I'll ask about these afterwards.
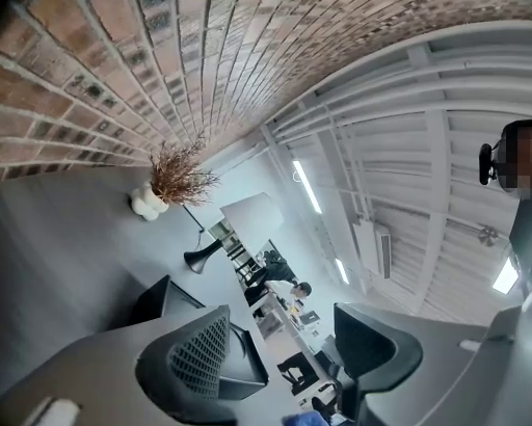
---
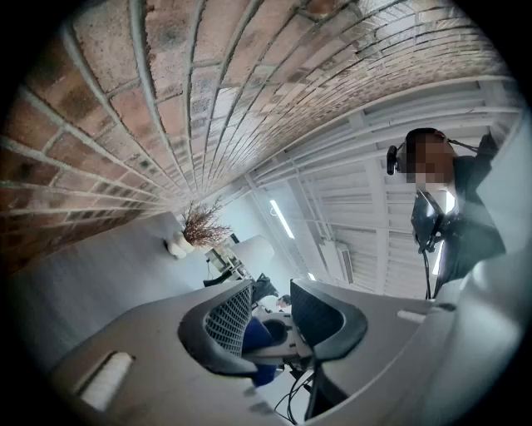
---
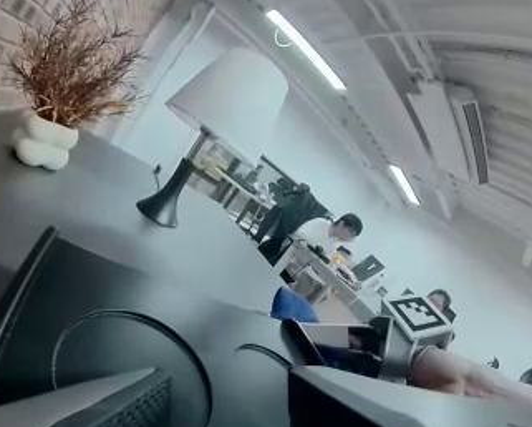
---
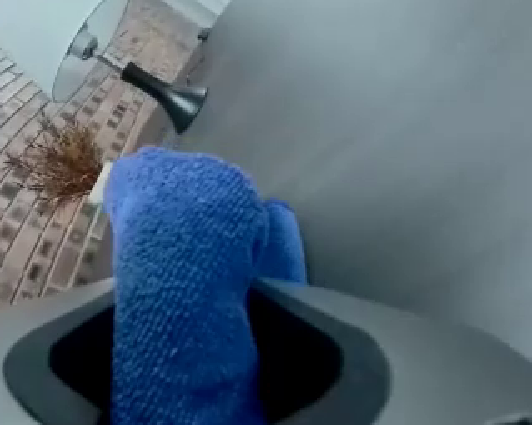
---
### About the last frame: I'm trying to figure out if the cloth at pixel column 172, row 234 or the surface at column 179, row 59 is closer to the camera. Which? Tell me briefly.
That's the cloth at pixel column 172, row 234.

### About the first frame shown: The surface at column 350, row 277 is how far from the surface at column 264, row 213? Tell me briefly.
I'd say 497.1 cm.

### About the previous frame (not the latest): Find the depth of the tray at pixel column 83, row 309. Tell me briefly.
Somewhere near 11.1 cm.

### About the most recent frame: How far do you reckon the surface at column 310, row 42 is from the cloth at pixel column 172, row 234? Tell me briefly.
Looks like 20.3 cm.

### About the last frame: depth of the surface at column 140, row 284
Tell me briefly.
7.0 cm from the camera.

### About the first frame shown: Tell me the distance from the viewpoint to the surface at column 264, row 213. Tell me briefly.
Approximately 53.0 cm.

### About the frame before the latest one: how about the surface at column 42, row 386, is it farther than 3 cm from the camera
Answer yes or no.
yes

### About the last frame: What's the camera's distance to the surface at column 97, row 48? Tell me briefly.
27.2 cm from the camera.

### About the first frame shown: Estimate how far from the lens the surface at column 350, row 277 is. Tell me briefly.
I'd say 425.0 cm.

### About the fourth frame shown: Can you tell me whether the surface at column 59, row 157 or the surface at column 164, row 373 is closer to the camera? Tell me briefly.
Pretty sure it's the surface at column 164, row 373.

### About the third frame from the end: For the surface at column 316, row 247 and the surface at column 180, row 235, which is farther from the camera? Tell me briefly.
The surface at column 316, row 247 is further away.

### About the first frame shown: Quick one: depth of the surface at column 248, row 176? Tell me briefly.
It's 383.6 cm away.

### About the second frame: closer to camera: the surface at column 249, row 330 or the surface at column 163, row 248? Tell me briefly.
The closer one is the surface at column 249, row 330.

